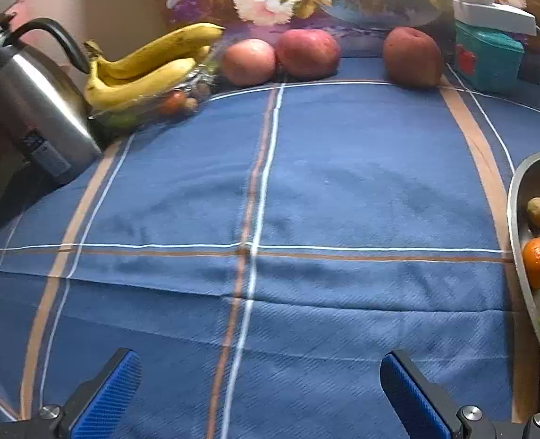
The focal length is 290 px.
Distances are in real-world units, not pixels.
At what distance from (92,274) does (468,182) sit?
1.151ft

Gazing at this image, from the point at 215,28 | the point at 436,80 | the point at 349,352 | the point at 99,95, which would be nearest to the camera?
the point at 349,352

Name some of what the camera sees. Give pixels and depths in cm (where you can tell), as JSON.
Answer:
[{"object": "bowl", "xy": [158, 104], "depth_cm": 33.5}, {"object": "bananas", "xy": [144, 70], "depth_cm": 33.7}, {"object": "tablecloth", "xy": [300, 196], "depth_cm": 23.2}, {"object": "metal tray", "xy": [518, 196]}]

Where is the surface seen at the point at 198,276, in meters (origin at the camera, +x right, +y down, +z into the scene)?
(-0.054, 0.042, 0.211)

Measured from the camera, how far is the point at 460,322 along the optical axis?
0.149 metres

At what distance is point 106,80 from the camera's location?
1.130ft

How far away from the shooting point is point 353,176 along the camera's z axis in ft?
0.756

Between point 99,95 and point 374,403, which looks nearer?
point 374,403

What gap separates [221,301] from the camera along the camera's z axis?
0.195 m

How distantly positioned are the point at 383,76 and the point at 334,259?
10.25 inches

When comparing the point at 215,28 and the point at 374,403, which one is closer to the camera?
the point at 374,403

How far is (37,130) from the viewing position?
281 mm

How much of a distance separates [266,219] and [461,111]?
0.812 ft

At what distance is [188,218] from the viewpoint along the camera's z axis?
0.248 m

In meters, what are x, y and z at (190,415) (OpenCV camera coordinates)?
(-0.052, 0.126, 0.152)

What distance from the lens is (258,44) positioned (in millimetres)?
325

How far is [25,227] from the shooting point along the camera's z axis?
1.094 ft

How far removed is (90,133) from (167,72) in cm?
14.8
